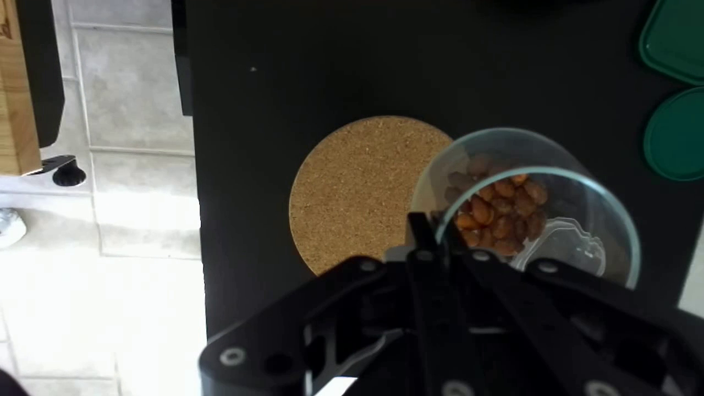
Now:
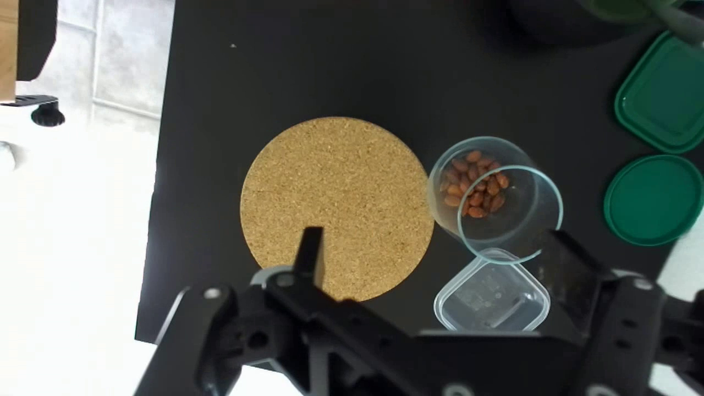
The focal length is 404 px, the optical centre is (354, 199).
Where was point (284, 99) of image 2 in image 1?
[313, 111]
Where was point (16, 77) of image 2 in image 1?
[39, 145]
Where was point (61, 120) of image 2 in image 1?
[83, 176]
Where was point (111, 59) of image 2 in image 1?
[99, 104]
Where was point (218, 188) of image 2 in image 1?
[264, 212]
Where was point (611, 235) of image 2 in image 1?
[655, 176]
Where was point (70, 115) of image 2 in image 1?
hidden
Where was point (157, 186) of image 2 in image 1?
[204, 221]
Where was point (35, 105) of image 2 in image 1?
[56, 168]
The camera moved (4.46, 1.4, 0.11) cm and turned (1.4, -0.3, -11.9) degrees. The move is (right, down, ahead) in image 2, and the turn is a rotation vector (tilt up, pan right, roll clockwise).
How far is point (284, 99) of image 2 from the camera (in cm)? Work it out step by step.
Match in image 1: (313, 111)
Lens distortion: small
Without the rotation = (313, 111) rotated by (-1.4, 0.3, 11.9) degrees = (333, 115)
Shift in x = 333 - 284 = 49 px
Pixels from centre = 333 - 354 = -21 px
Depth = (focal length * move right - pixels from centre * move ahead) / shift = (404 * 4.46 - (-21) * 0.11) / 49 = (1801.84 - (-2.31)) / 49 = 1804.15 / 49 = 36.8 cm
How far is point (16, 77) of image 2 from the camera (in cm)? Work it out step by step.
Match in image 1: (39, 145)
Lens distortion: small
Without the rotation = (39, 145) rotated by (-1.4, 0.3, 11.9) degrees = (61, 92)
Shift in x = 61 - 16 = 45 px
Pixels from centre = 61 - 354 = -293 px
Depth = (focal length * move right - pixels from centre * move ahead) / shift = (404 * 4.46 - (-293) * 0.11) / 45 = (1801.84 - (-32.23)) / 45 = 1834.07 / 45 = 40.8 cm
